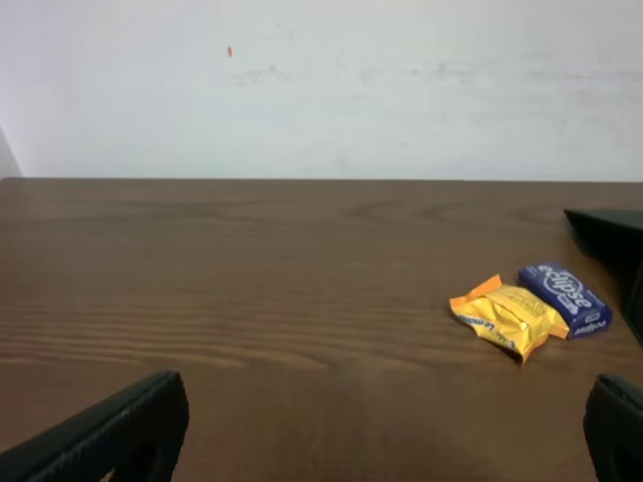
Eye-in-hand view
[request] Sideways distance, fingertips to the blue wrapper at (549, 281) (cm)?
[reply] right by 14.2 centimetres
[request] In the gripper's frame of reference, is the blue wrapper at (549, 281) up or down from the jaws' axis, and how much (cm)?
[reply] down by 12.0 centimetres
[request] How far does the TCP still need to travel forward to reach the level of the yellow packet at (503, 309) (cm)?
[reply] approximately 20.7 centimetres
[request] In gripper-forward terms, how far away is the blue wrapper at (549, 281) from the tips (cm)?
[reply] approximately 24.5 centimetres
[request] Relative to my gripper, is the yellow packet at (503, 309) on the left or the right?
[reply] right
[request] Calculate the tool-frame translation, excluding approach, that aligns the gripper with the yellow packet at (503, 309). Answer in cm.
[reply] right by 9.3 centimetres; down by 12.2 centimetres
